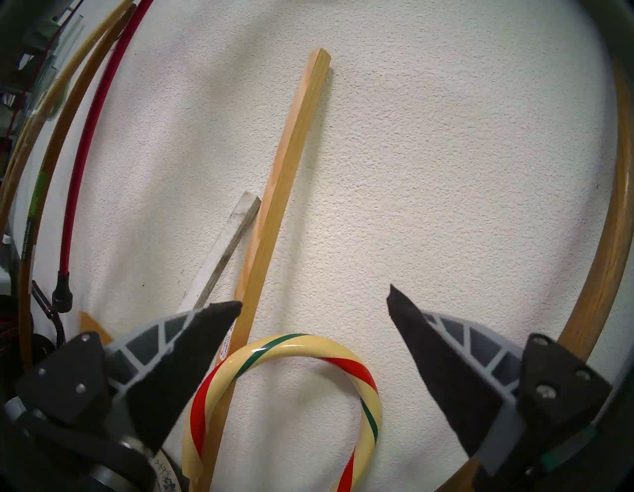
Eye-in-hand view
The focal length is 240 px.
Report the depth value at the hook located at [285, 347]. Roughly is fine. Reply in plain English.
I'd estimate 0.22 m.
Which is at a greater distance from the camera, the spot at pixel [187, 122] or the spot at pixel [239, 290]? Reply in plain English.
Farther: the spot at pixel [187, 122]
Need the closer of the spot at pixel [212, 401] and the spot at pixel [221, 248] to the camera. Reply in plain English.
The spot at pixel [212, 401], I think.
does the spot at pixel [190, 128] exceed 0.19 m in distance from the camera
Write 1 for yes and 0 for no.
1
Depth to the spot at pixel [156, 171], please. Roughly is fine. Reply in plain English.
Around 0.34 m.
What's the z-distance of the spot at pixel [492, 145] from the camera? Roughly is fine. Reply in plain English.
The camera is 0.22 m from the spot at pixel [492, 145].
